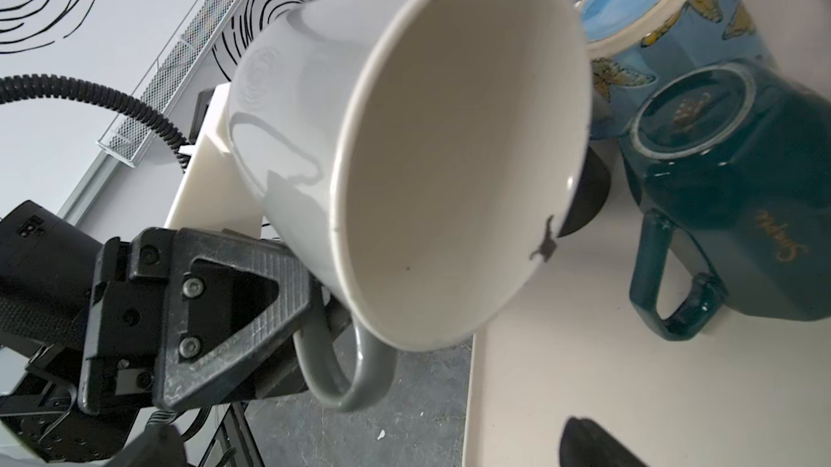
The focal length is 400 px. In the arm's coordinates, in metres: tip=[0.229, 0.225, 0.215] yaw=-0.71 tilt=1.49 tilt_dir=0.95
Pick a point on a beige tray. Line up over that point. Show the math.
Beige tray: pixel (795, 424)
Where the gripper would land: below the picture
Error right in the picture ~ 0.064 m
Error up in the picture ~ 0.048 m
Picture right, in the arm's axes = (cos(yaw), sin(yaw)) = (cos(-0.71), sin(-0.71)) = (0.758, -0.652)
Picture up, in the arm's axes = (-sin(yaw), cos(yaw)) = (0.652, 0.758)
Move = error right * picture right + error up * picture up = 0.064 * (0.758, -0.652) + 0.048 * (0.652, 0.758) = (0.080, -0.005) m
Target = tip + move = (0.229, 0.225) + (0.080, -0.005) = (0.309, 0.220) m
Length of the move = sqrt(0.080**2 + (-0.005)**2) = 0.080 m
Already lined up (within 0.02 m)? 0.080 >= 0.02, so no
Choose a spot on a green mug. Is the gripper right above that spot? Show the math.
Green mug: pixel (759, 192)
Where the gripper would land: below the picture
Error right in the picture ~ 0.111 m
Error up in the picture ~ 0.082 m
Picture right, in the arm's axes = (cos(yaw), sin(yaw)) = (cos(-0.71), sin(-0.71)) = (0.758, -0.652)
Picture up, in the arm's axes = (-sin(yaw), cos(yaw)) = (0.652, 0.758)
Move = error right * picture right + error up * picture up = 0.111 * (0.758, -0.652) + 0.082 * (0.652, 0.758) = (0.138, -0.010) m
Target = tip + move = (0.229, 0.225) + (0.138, -0.010) = (0.367, 0.215) m
Length of the move = sqrt(0.138**2 + (-0.010)**2) = 0.138 m
Lined up (within 0.02 m)? 0.138 >= 0.02, so no
